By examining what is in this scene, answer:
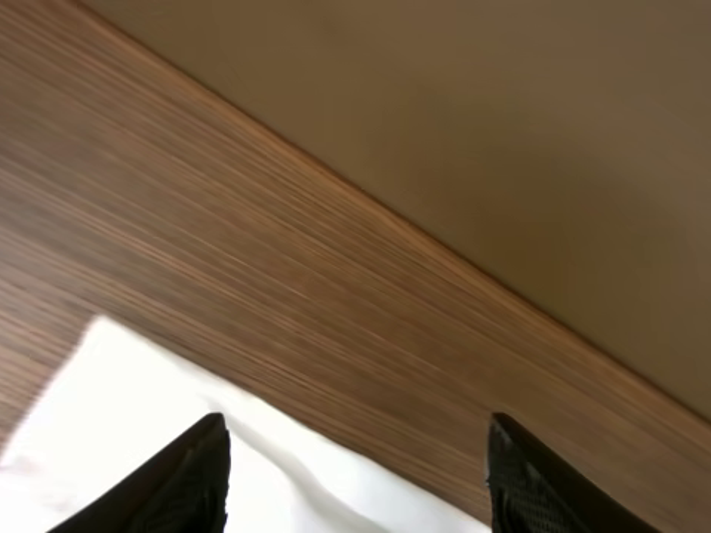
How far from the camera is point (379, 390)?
0.815 feet

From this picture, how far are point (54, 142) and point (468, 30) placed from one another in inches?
7.75

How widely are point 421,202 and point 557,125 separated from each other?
97 mm

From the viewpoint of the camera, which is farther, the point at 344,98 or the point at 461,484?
the point at 461,484

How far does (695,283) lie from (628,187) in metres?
0.066

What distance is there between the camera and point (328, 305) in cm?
25.3

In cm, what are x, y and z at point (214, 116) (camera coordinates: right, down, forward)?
(-7.8, -8.2, 26.5)

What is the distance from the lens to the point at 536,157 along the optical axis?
194 millimetres

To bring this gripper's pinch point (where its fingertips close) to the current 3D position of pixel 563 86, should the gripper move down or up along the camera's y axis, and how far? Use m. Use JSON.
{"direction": "up", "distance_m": 0.095}

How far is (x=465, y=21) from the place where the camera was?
0.516ft

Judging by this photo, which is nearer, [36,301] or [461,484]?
[36,301]

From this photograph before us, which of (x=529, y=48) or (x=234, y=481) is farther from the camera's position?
(x=234, y=481)

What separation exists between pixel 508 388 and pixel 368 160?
0.152 meters

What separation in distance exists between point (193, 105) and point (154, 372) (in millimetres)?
143

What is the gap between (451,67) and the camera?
17.6 centimetres

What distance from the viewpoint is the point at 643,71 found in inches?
5.63

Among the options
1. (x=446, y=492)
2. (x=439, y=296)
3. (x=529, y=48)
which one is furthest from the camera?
(x=439, y=296)

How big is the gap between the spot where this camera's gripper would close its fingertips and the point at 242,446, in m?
0.141

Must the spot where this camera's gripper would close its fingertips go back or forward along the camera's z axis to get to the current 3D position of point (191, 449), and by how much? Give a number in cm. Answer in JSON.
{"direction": "back", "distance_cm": 1.9}

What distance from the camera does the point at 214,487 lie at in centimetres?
8.6

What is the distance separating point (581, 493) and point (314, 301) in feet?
0.642

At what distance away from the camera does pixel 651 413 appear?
12.07 inches

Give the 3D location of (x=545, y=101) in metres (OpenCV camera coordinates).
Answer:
(0.067, -0.058, 0.169)

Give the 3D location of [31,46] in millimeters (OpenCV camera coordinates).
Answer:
(-163, -111, 242)

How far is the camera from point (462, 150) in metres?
0.211

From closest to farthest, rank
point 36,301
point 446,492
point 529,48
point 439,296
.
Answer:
point 529,48
point 36,301
point 446,492
point 439,296

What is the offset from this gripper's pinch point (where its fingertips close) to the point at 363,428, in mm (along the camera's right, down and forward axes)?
(4, 47, 144)
